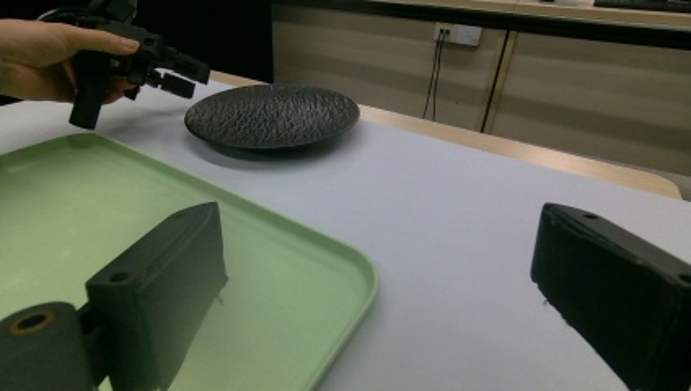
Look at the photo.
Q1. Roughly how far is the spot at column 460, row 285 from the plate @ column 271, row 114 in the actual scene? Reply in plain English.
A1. The real-world distance between the spot at column 460, row 285 and the plate @ column 271, row 114 is approximately 32.3 centimetres.

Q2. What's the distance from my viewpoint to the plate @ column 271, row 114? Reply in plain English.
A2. From the look of it, the plate @ column 271, row 114 is 45.8 centimetres from the camera.

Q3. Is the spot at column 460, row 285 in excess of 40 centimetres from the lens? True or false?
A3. false

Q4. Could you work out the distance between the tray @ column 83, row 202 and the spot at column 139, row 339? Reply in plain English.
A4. The segment joining the tray @ column 83, row 202 and the spot at column 139, row 339 has a length of 30.3 centimetres.

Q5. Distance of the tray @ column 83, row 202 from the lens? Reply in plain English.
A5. The distance between the lens and the tray @ column 83, row 202 is 29.8 centimetres.

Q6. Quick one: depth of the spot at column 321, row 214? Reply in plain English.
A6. The picture puts the spot at column 321, row 214 at a depth of 30.4 centimetres.

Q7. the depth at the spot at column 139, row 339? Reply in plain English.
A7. The z-distance from the camera to the spot at column 139, row 339 is 5.9 centimetres.

